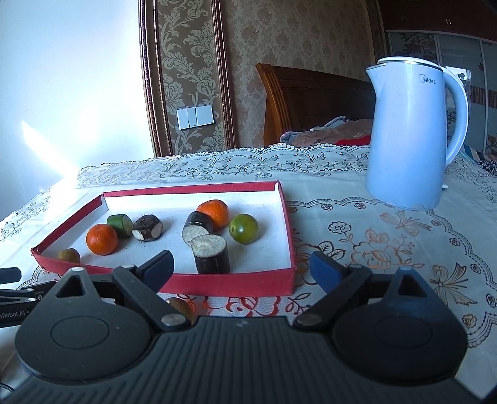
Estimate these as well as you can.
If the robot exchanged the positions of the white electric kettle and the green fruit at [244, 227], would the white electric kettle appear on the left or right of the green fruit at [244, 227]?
left
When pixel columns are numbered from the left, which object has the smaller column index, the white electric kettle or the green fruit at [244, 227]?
the green fruit
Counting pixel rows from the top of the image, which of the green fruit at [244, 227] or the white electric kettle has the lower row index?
the white electric kettle
